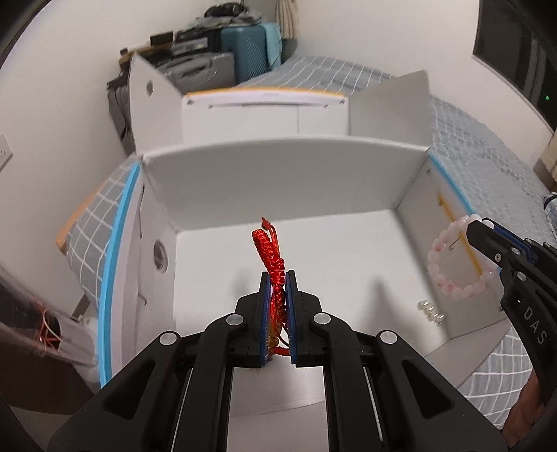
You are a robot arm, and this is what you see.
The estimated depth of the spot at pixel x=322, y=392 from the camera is 16.4 cm.
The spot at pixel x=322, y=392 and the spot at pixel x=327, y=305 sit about 9.7 cm from each other.
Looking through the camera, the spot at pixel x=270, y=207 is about 25.5 cm away.
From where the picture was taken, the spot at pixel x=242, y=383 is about 16.6 cm away.
